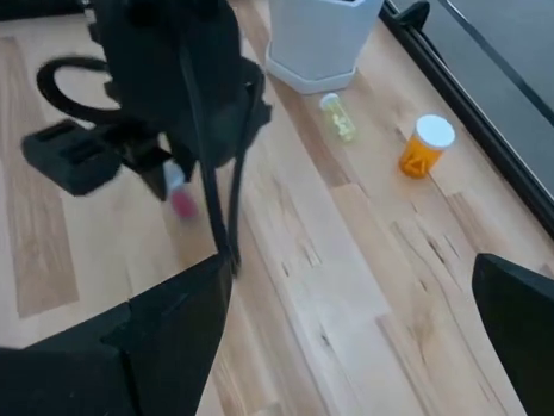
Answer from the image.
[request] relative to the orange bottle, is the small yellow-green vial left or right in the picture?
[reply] left
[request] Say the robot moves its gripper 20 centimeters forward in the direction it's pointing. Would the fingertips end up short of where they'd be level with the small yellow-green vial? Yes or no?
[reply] yes
